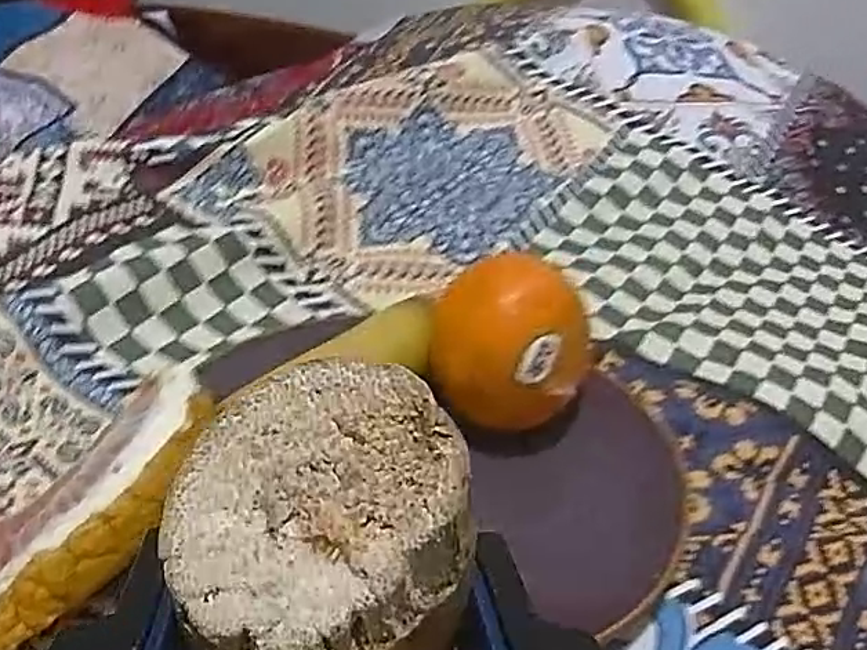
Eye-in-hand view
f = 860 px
How wide do my fingers need to spread to hold the larger orange seen at (514, 348)? A rough figure will do. Write numbers in words.
Answer: six centimetres
For the log: distance between the dark purple round plate seen at (583, 497) and the larger orange seen at (514, 348)? A rough figure will do. Write numbers in words.
Answer: six centimetres
